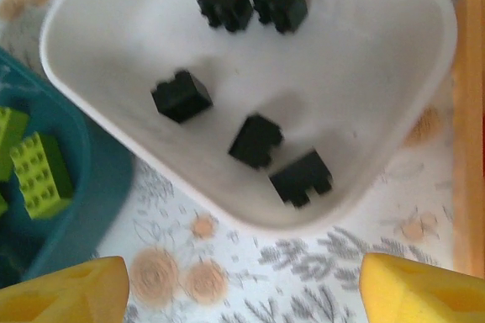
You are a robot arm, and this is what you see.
Which side of the lime-green lego at 46,188 would you tap to send it toward the middle of the picture, right or left?
(A) right (B) left
B
Dragging the white container at 347,83 to the left in the image: toward the centre or away from the centre?
(A) toward the centre (B) away from the centre
A
